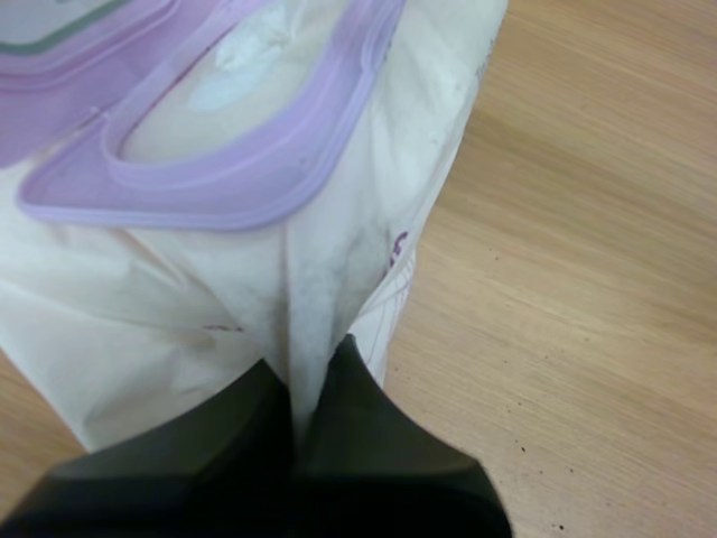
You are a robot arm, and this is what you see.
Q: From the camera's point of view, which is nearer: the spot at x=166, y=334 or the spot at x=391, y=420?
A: The spot at x=391, y=420.
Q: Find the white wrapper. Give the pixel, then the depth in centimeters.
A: x=168, y=313, 14.3 cm
